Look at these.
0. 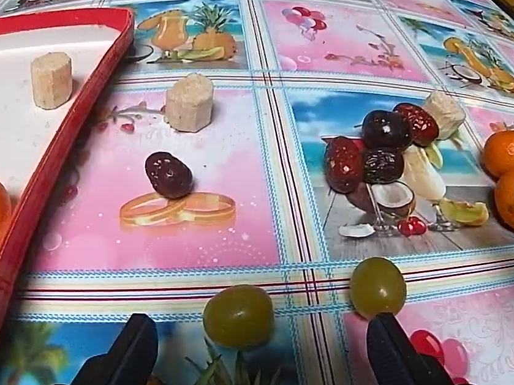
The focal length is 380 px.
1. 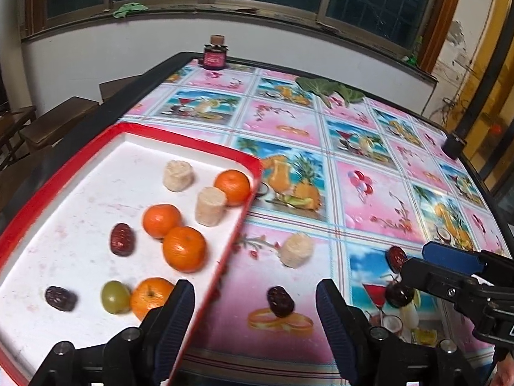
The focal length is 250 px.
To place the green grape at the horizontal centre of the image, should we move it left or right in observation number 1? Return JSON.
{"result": "right"}
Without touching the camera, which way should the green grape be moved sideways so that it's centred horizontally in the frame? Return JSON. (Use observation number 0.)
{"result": "left"}
